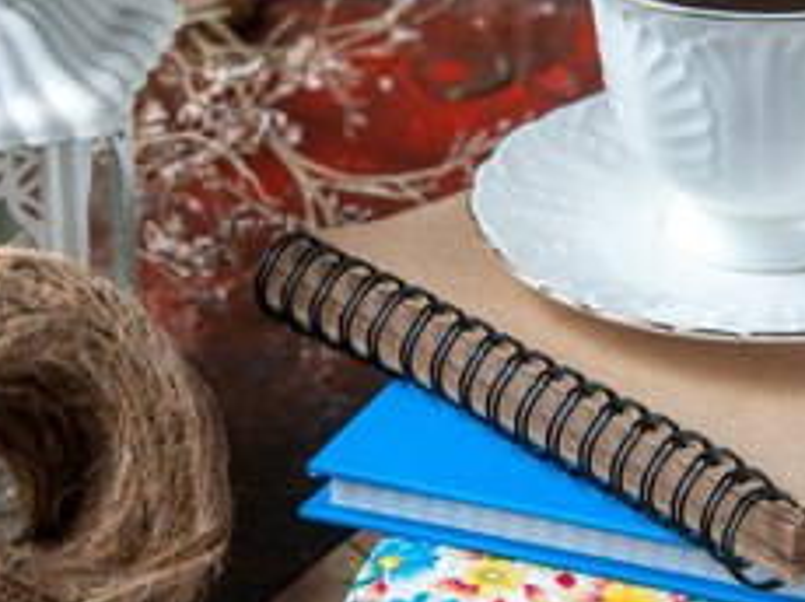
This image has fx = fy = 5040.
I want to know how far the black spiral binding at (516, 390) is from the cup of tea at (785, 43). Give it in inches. Around 3 inches
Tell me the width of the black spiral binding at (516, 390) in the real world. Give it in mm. Around 16 millimeters
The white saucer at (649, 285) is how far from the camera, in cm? Around 97 centimeters
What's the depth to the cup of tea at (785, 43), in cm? Around 95 centimeters
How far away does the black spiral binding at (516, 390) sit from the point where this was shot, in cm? Around 95 centimeters
